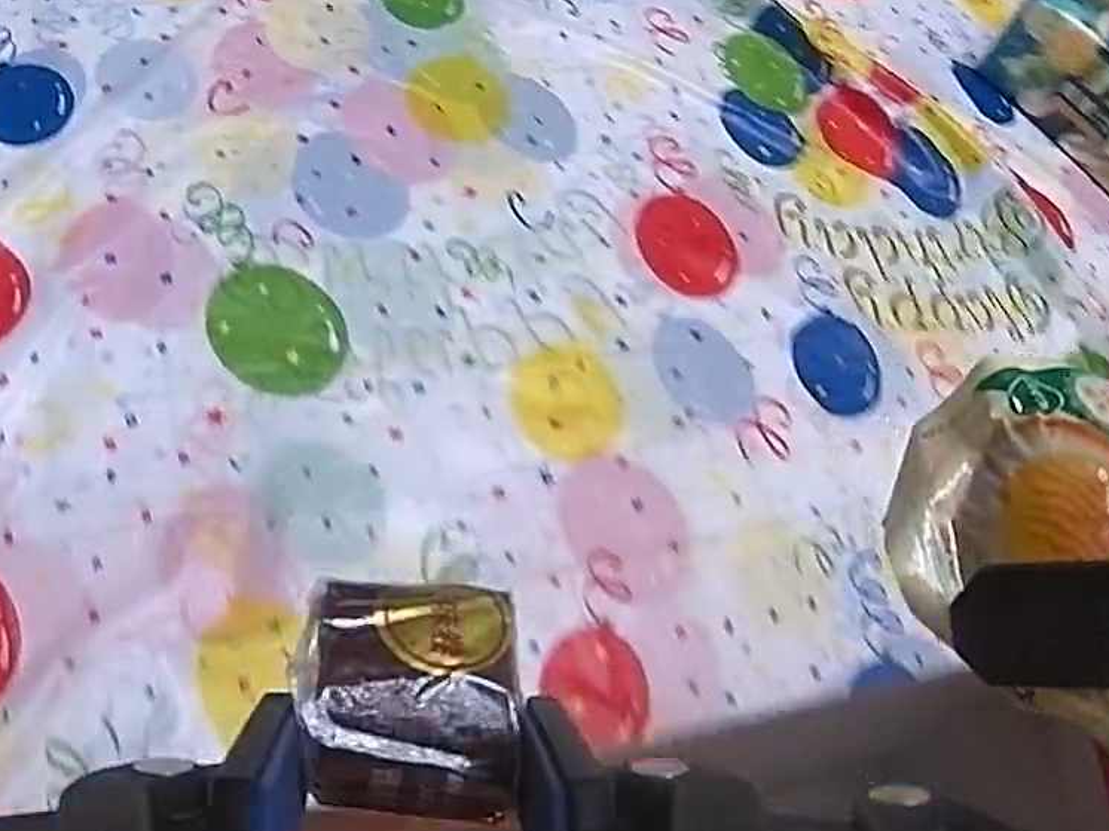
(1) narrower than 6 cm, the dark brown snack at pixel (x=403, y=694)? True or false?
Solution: True.
